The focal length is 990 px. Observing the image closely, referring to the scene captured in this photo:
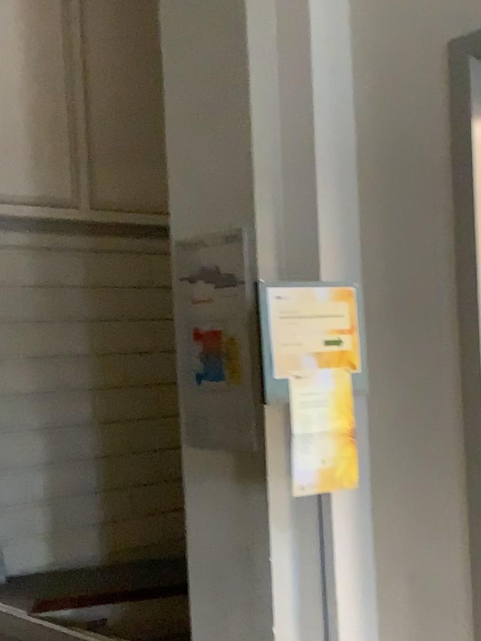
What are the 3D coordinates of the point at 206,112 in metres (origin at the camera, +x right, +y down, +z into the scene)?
(-0.15, -0.87, 4.20)

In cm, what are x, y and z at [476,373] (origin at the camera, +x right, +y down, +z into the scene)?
(85, 20, 365)

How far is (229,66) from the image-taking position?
13.7ft

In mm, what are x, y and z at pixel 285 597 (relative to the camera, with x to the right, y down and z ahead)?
(177, 1092, 3882)

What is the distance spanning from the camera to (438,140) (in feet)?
12.5

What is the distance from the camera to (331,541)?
12.8 ft

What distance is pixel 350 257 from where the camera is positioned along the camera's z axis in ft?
13.3

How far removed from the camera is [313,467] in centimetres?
340

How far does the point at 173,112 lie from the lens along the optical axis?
13.9 ft

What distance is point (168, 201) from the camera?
4.32 metres

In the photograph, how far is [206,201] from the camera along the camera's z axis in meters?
4.21

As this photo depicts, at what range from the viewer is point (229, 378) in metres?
4.13
